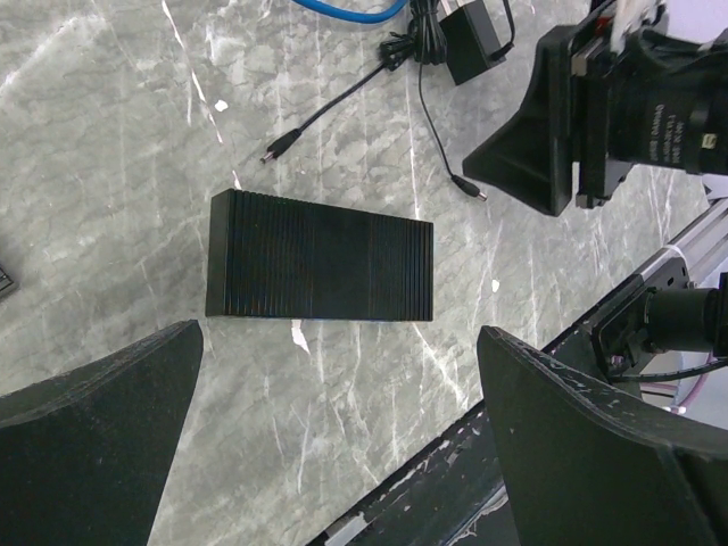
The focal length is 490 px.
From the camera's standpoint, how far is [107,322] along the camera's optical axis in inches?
9.37

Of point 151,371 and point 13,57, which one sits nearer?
point 151,371

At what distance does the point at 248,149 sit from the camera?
286 millimetres

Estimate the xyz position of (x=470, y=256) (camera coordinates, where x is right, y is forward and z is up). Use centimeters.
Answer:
(8.2, 38.3, 1.3)

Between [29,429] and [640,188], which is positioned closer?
[29,429]

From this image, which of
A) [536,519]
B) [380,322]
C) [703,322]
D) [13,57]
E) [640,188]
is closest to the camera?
[536,519]

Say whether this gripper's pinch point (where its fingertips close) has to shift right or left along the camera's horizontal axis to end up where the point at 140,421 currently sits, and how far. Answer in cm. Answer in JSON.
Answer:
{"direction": "left", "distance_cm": 4.2}

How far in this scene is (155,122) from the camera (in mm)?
258

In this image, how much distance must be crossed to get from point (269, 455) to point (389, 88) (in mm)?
257

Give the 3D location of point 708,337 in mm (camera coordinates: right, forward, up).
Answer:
(316, 451, -59)

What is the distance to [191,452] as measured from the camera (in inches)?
10.07

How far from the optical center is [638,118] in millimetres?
238

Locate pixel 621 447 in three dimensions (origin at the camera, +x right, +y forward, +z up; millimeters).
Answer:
(37, 70, -25)

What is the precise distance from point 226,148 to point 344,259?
0.092 m

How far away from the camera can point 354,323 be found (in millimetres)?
319

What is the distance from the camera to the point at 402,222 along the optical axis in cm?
31.2

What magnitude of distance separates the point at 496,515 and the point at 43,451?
0.365 metres

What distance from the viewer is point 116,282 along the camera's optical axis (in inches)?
9.51

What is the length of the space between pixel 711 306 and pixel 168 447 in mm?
494

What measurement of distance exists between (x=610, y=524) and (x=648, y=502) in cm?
1.3

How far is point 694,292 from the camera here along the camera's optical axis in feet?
1.552

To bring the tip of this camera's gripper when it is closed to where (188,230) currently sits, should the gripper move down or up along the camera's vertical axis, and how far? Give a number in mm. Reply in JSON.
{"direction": "up", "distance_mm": 41}

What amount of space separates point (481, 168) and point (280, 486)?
232mm

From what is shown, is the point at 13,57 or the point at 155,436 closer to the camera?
the point at 155,436

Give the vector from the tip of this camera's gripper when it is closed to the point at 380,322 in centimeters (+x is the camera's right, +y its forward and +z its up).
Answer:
(1.9, 18.1, -1.5)

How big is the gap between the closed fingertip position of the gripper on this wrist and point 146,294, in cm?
14.4

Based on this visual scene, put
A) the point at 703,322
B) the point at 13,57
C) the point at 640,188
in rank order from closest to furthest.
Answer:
the point at 13,57 → the point at 703,322 → the point at 640,188
